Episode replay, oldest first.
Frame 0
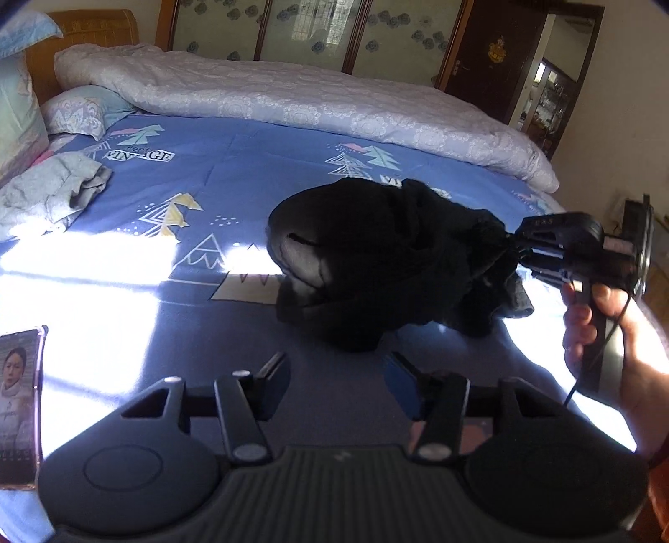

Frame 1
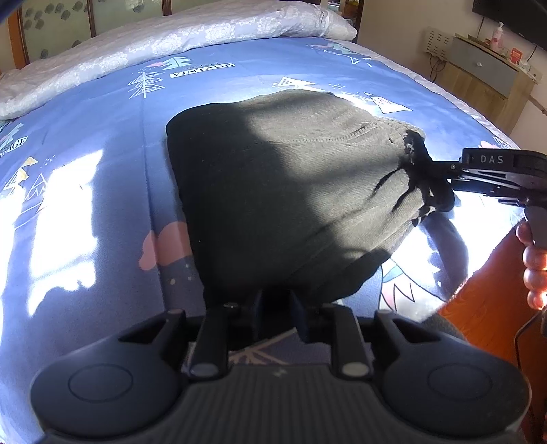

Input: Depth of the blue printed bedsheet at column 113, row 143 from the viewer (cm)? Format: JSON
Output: {"value_cm": 31.1}
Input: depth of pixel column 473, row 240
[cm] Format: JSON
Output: {"value_cm": 23.3}
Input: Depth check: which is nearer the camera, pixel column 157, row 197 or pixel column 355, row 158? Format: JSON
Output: {"value": "pixel column 355, row 158"}
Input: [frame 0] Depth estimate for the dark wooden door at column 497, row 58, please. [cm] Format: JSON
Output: {"value_cm": 186.2}
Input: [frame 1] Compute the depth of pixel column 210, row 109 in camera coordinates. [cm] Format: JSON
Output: {"value_cm": 23.3}
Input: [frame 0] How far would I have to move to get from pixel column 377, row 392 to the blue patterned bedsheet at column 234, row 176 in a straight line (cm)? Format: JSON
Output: {"value_cm": 41.5}
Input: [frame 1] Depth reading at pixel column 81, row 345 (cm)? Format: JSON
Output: {"value_cm": 14.3}
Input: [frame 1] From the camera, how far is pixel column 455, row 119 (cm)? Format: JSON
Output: {"value_cm": 43.9}
